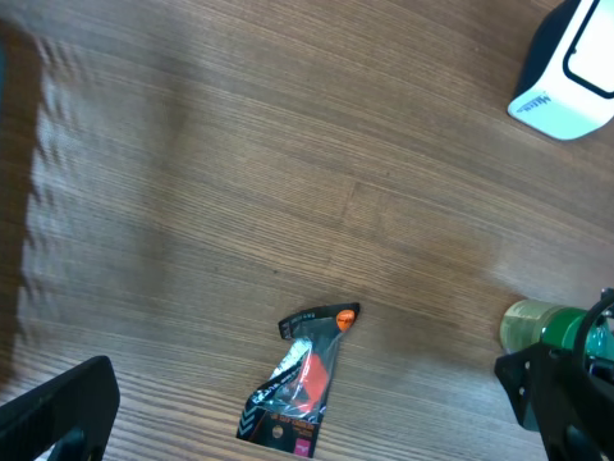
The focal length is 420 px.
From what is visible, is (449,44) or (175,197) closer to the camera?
(175,197)

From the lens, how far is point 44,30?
34.9cm

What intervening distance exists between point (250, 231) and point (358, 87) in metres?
0.17

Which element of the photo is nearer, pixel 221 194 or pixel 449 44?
pixel 221 194

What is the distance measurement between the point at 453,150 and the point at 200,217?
25.8cm

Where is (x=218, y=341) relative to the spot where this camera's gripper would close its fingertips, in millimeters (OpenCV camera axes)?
(-81, 63, 271)

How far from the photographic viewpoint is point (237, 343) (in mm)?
370

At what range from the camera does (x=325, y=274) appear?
38.7 centimetres

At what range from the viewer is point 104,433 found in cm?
9.3

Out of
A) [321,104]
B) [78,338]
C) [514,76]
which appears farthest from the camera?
[514,76]

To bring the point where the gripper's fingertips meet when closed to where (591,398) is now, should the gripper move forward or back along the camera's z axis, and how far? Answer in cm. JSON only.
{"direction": "back", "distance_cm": 2.3}

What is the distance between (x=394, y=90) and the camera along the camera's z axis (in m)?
0.41

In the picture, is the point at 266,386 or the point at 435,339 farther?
the point at 435,339

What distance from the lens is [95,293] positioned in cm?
34.9

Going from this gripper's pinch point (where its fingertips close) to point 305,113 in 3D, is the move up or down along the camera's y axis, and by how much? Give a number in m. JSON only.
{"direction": "up", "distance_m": 0.143}

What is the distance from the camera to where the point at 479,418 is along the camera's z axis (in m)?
0.41

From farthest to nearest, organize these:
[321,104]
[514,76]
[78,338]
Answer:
[514,76], [321,104], [78,338]

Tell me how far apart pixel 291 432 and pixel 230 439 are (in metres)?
0.05

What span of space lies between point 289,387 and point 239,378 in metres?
0.05

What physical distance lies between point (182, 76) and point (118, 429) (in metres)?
0.30

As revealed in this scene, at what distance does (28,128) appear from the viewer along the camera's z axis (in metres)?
0.34

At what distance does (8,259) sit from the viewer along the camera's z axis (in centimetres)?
33.8

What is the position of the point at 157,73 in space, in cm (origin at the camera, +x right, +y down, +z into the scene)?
(-12.9, -13.6, 36.5)

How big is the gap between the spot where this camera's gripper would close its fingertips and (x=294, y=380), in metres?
0.28

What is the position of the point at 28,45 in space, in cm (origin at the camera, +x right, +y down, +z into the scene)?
(-22.6, -15.1, 34.7)

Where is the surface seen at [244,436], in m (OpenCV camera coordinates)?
(-0.053, 0.175, 0.355)
